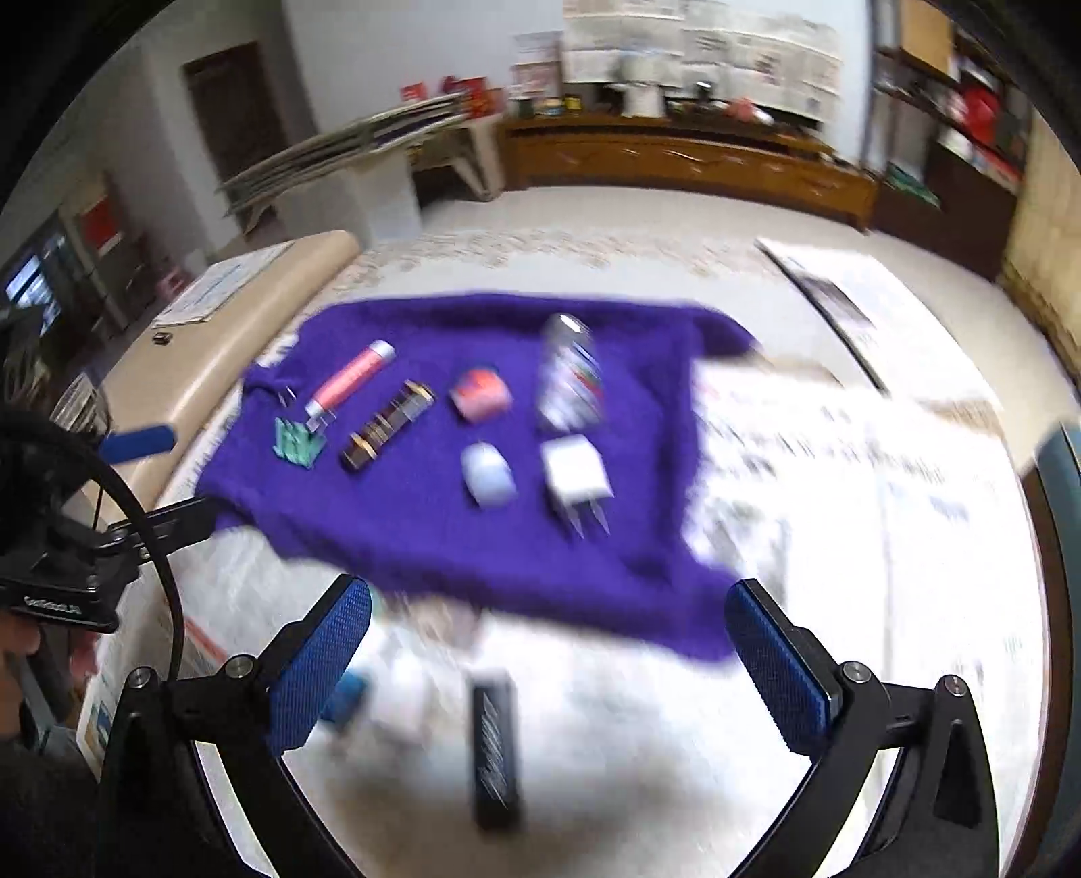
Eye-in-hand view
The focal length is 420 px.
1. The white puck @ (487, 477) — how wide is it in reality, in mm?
26 mm
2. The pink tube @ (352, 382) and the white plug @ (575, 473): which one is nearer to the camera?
the white plug
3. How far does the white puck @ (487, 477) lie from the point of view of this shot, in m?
0.222 m
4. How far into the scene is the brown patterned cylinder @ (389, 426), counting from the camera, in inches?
10.6 in
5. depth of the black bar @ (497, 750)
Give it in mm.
150 mm
